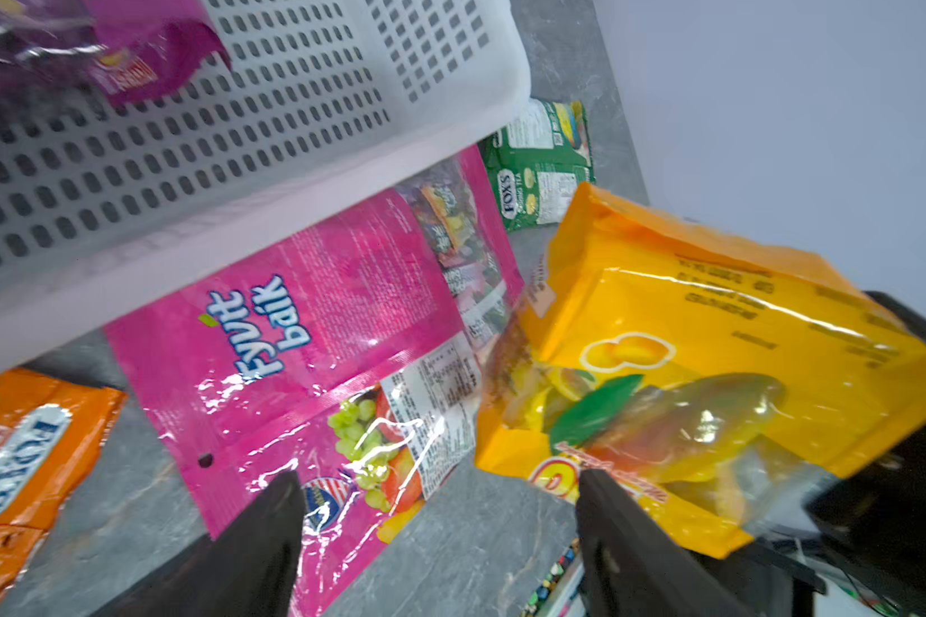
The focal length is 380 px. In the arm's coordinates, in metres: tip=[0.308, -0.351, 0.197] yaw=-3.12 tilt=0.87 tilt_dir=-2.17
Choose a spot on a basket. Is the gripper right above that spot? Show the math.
Basket: at (58, 219)
Going straight down, the gripper lands at: (281, 415)
Offset right in the picture ≈ -0.111 m
Offset up in the picture ≈ 0.093 m
Picture right, in the arm's axes = (cos(yaw), sin(yaw)) = (cos(-3.12), sin(-3.12)) = (-1.000, -0.022)
Picture up, in the arm's axes = (-sin(yaw), cos(yaw)) = (0.022, -1.000)
Move = offset right * picture right + offset up * picture up = -0.111 * (-1.000, -0.022) + 0.093 * (0.022, -1.000) = (0.113, -0.091) m
New position = tip + move = (0.308, -0.351) + (0.113, -0.091) = (0.421, -0.442) m
Distance to move = sqrt(0.113^2 + (-0.091)^2) = 0.145 m
Lined up (within 0.02 m)? 0.145 >= 0.02, so no
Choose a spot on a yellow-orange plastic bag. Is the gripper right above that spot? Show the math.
Yellow-orange plastic bag: at (695, 362)
Going straight down, the gripper lands at: (281, 415)
Offset right in the picture ≈ 0.085 m
Offset up in the picture ≈ 0.029 m
Picture right, in the arm's axes = (cos(yaw), sin(yaw)) = (cos(-3.12), sin(-3.12)) = (-1.000, -0.022)
Picture up, in the arm's axes = (-sin(yaw), cos(yaw)) = (0.022, -1.000)
Move = offset right * picture right + offset up * picture up = 0.085 * (-1.000, -0.022) + 0.029 * (0.022, -1.000) = (-0.084, -0.031) m
New position = tip + move = (0.308, -0.351) + (-0.084, -0.031) = (0.224, -0.382) m
Distance to move = sqrt((-0.084)^2 + (-0.031)^2) = 0.090 m
Lined up (within 0.02 m)? 0.090 >= 0.02, so no
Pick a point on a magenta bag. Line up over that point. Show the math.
Magenta bag: at (305, 362)
Going straight down, the gripper lands at: (281, 415)
Offset right in the picture ≈ 0.009 m
Offset up in the picture ≈ 0.029 m
Picture right, in the arm's axes = (cos(yaw), sin(yaw)) = (cos(-3.12), sin(-3.12)) = (-1.000, -0.022)
Picture up, in the arm's axes = (-sin(yaw), cos(yaw)) = (0.022, -1.000)
Move = offset right * picture right + offset up * picture up = 0.009 * (-1.000, -0.022) + 0.029 * (0.022, -1.000) = (-0.008, -0.029) m
New position = tip + move = (0.308, -0.351) + (-0.008, -0.029) = (0.300, -0.380) m
Distance to move = sqrt((-0.008)^2 + (-0.029)^2) = 0.030 m
Already lined up (within 0.02 m)? 0.030 >= 0.02, so no
